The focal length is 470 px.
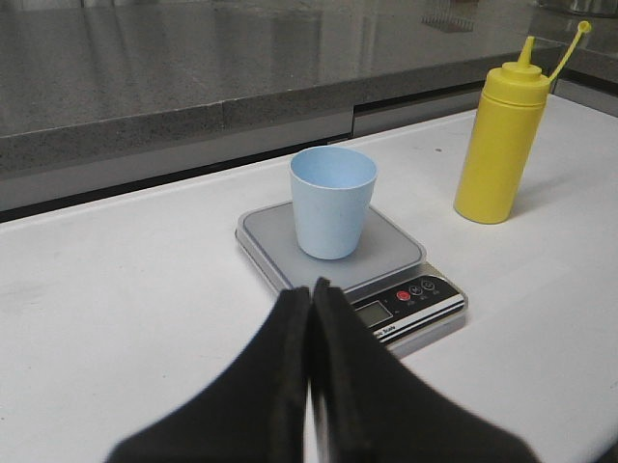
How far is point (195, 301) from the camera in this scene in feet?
1.409

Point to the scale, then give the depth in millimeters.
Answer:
[396, 259], 435 millimeters

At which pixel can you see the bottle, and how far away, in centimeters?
(500,141), 49.7 centimeters

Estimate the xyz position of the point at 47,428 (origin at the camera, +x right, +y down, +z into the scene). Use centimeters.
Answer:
(-17.7, 14.8, 32.3)

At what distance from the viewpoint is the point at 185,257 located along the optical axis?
482 millimetres

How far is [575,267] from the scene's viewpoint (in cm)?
49.2

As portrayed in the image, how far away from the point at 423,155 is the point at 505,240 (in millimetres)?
212

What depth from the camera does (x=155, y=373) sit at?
0.364m

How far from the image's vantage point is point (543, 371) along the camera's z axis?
0.380m

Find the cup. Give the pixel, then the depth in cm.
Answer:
(331, 201), 37.8 cm

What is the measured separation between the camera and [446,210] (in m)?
0.574

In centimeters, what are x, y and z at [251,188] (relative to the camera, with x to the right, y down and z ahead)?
(-7.4, -2.8, 60.0)

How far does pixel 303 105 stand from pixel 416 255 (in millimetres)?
302

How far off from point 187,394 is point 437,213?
35.1 centimetres

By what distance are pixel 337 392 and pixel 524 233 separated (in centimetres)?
52.3

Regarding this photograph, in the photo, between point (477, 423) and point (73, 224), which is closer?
point (477, 423)

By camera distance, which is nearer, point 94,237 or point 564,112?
point 94,237

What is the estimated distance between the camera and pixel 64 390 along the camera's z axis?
13.74 inches

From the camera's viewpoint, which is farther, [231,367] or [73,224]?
[73,224]

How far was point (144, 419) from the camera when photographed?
0.332 m
